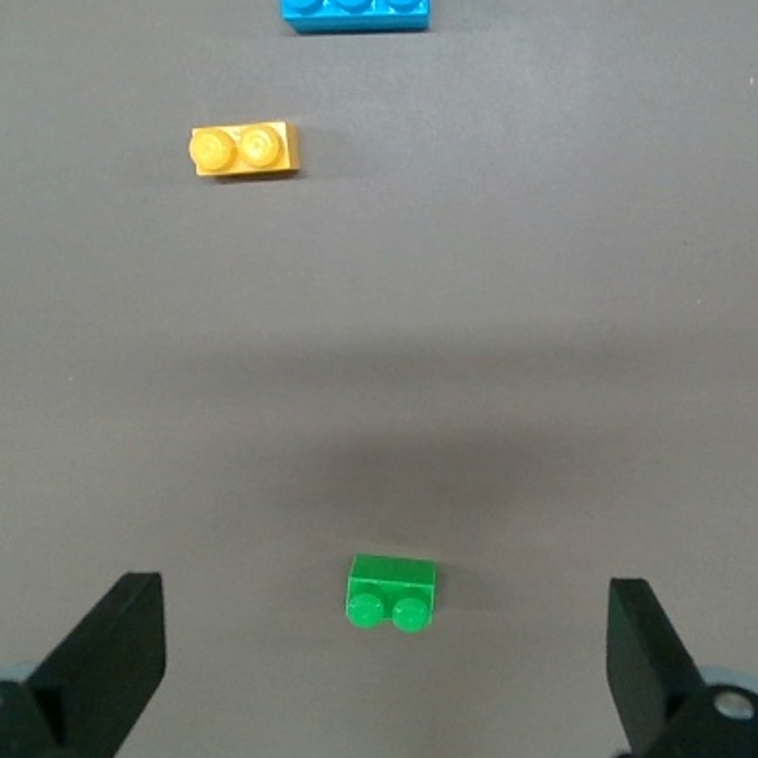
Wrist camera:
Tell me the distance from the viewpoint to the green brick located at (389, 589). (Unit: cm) About 54 cm from the camera.
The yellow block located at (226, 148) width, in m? It measures about 0.03 m.
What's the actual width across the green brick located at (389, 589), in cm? 6 cm
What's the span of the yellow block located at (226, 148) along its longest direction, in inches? About 3 in, I think.
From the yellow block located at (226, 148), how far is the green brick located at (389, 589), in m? Somewhere around 0.33 m.
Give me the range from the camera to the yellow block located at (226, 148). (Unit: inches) 20 in.
